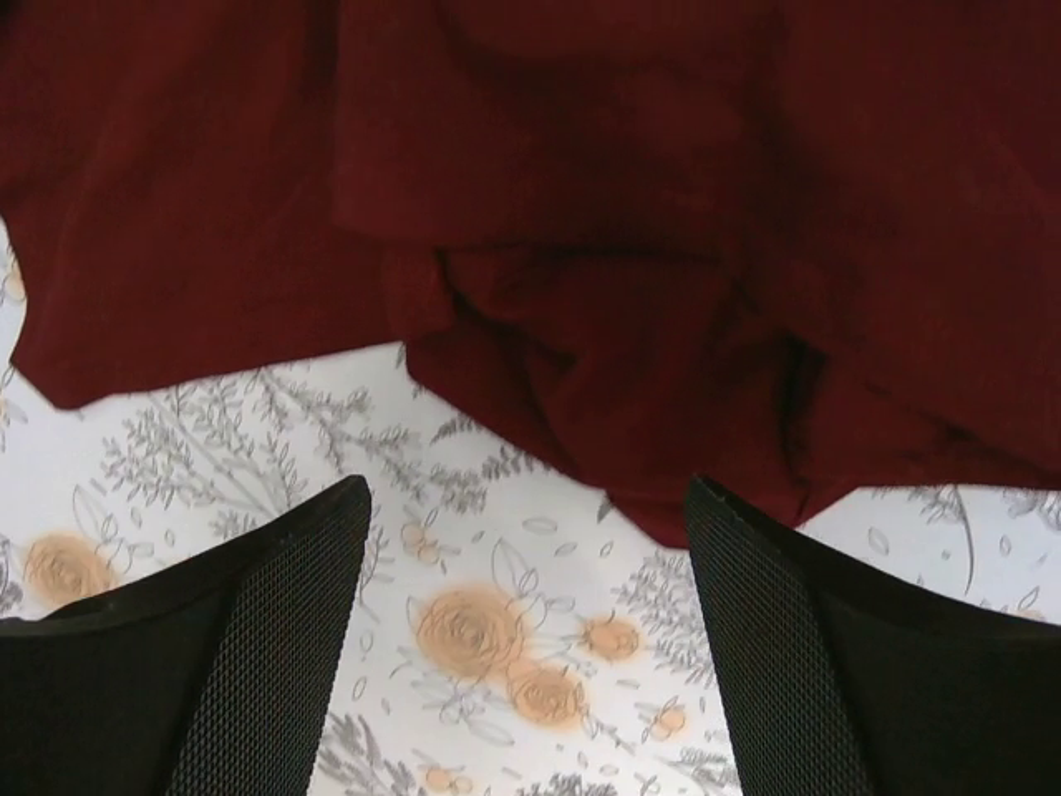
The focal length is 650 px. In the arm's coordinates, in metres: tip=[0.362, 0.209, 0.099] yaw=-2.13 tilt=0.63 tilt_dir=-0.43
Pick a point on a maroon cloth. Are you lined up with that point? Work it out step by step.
Maroon cloth: at (735, 241)
Where the gripper would land if it went straight down: (544, 422)
Gap right in the picture ≈ 0.055 m
Gap up in the picture ≈ 0.054 m
Picture right, in the arm's axes = (cos(yaw), sin(yaw)) = (cos(-2.13), sin(-2.13)) = (-0.531, -0.848)
Picture up, in the arm's axes = (-sin(yaw), cos(yaw)) = (0.848, -0.531)
Move = gap right · picture right + gap up · picture up = 0.055 · (-0.531, -0.848) + 0.054 · (0.848, -0.531) = (0.017, -0.075) m
Target = tip + move = (0.362, 0.209) + (0.017, -0.075) = (0.379, 0.134) m
Length of the move = √(0.017² + (-0.075)²) = 0.077 m
Lined up (within 0.02 m)? 0.077 ≥ 0.02, so no
